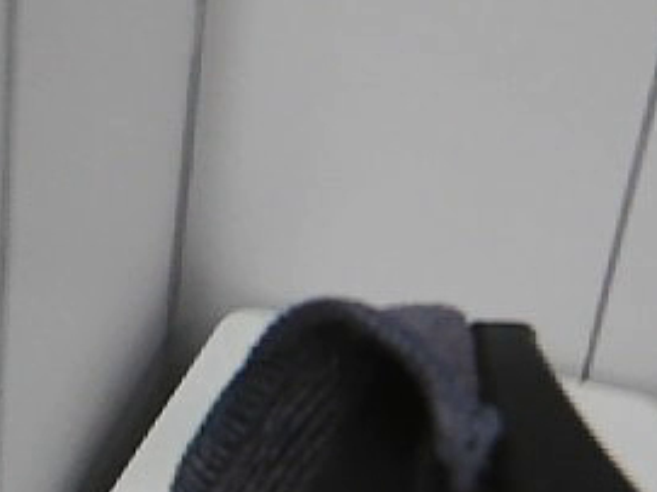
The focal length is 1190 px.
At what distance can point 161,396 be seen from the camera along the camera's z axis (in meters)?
1.15

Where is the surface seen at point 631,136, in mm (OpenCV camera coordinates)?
(258, -91, 999)

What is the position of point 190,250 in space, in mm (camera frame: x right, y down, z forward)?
(-127, 3, 1142)

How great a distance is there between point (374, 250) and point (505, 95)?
0.649 feet

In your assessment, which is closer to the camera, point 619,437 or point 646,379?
point 619,437

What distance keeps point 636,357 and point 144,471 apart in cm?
45.4

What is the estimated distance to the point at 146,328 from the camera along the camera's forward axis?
1.08 m

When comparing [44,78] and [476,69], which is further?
[476,69]

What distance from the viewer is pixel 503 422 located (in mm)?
97

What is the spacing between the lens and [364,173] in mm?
1067

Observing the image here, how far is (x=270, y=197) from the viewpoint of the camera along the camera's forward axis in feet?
3.60

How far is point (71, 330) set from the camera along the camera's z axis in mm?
861

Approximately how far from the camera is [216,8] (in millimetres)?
1013

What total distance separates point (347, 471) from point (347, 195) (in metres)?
0.99

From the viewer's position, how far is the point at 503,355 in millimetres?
110

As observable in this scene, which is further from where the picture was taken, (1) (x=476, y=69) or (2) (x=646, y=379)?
(2) (x=646, y=379)

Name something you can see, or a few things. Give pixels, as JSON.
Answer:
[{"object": "towel", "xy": [275, 427]}]

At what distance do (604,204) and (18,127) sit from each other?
0.55m
